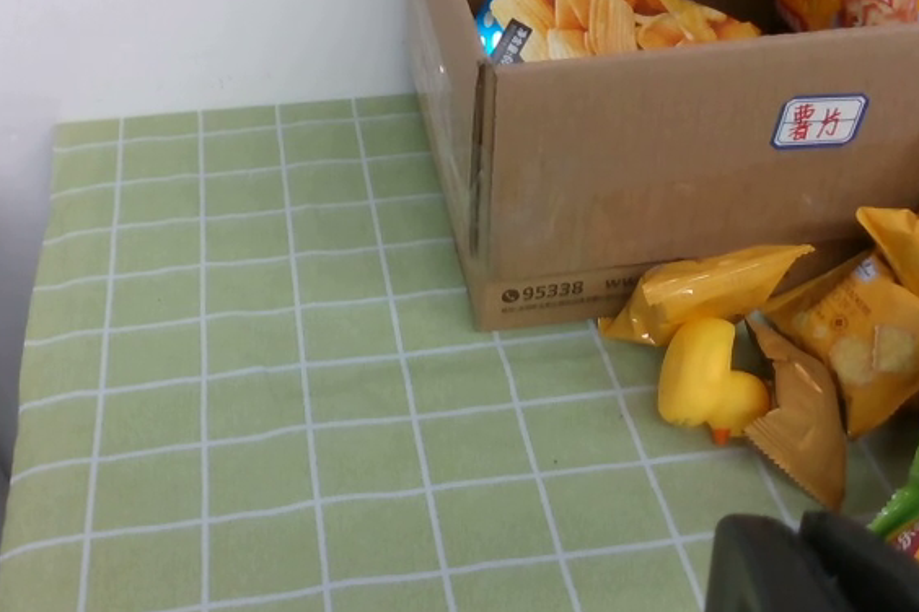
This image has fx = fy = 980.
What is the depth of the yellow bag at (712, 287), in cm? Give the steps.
Physical size ≈ 10.6 cm
Edge pixels: (600, 329), (812, 250)
Apparent size = √((812 - 600)² + (329 - 250)²) = 226 px
Depth = focal length · physical size / apparent size = 980 · 10.6 / 226 = 46.0 cm
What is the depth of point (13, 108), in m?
0.62
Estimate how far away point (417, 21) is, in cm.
54.7
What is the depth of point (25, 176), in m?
0.65
